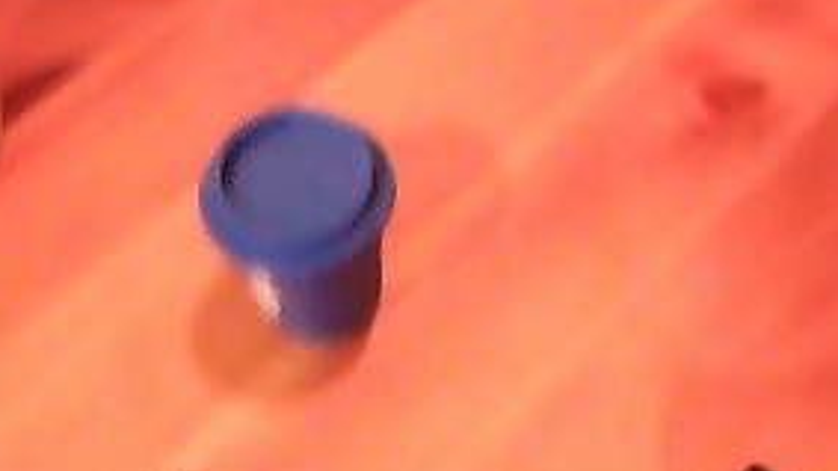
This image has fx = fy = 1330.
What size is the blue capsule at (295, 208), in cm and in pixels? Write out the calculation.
Physical size: about 4.3 cm
Edges: (278, 326), (309, 112)
Apparent size = sqrt((309 - 278)^2 + (326 - 112)^2) = 216 px
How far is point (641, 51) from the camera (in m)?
0.307
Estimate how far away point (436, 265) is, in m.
0.278
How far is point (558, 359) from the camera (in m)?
0.263
